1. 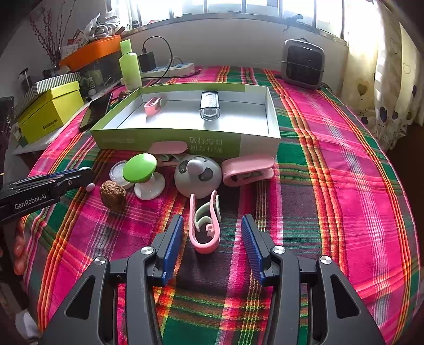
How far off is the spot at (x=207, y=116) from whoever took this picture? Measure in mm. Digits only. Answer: 214
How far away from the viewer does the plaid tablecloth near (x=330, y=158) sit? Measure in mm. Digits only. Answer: 165
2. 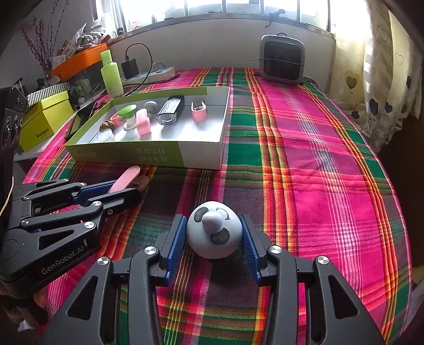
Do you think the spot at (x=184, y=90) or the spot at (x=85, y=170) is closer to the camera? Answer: spot at (x=85, y=170)
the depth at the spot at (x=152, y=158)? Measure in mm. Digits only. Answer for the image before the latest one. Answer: 138
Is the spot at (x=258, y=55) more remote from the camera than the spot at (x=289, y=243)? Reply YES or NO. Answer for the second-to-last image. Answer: YES
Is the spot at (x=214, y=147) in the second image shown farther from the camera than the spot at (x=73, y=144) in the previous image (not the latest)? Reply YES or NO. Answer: NO
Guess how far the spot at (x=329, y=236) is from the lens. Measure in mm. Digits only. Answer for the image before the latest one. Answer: 108
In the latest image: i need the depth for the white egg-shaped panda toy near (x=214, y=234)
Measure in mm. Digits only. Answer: 98
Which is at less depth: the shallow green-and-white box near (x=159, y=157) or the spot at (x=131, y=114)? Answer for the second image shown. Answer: shallow green-and-white box near (x=159, y=157)
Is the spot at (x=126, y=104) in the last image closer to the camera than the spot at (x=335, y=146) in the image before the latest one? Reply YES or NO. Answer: NO
